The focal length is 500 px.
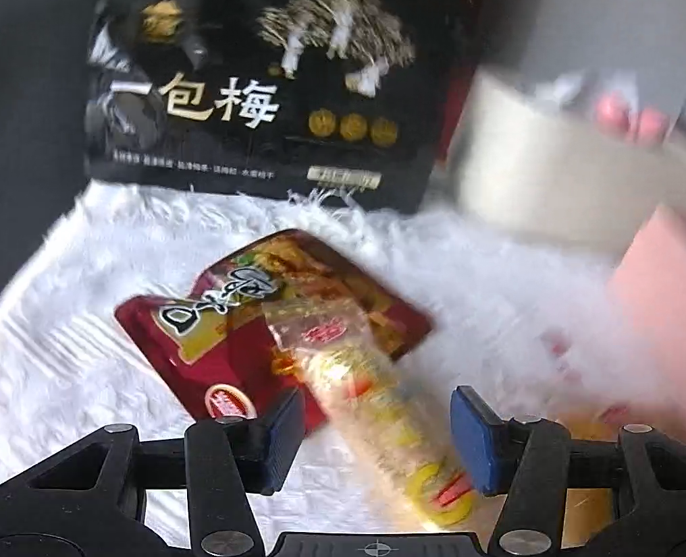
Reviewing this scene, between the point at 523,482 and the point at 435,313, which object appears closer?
the point at 523,482

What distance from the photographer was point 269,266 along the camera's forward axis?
23.7 cm

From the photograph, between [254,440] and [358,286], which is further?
[358,286]

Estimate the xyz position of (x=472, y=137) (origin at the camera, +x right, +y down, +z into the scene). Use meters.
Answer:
(0.091, -0.101, 0.342)

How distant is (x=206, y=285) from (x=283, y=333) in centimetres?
4.6

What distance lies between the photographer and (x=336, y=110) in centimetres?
30.1

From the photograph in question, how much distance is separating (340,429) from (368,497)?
0.094ft

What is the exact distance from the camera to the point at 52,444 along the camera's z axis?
157 millimetres

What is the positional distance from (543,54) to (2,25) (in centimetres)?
98.2

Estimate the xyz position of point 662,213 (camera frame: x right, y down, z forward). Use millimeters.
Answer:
(204, -42, 275)

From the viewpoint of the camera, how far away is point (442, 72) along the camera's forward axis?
30.0cm

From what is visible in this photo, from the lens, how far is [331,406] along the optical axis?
0.185 metres

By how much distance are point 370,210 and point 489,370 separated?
140 millimetres

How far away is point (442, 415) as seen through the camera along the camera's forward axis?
0.670ft

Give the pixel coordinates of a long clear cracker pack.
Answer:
[381, 411]

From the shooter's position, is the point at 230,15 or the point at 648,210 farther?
the point at 648,210

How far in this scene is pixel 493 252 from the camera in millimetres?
321

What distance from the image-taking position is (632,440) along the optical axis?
80 millimetres
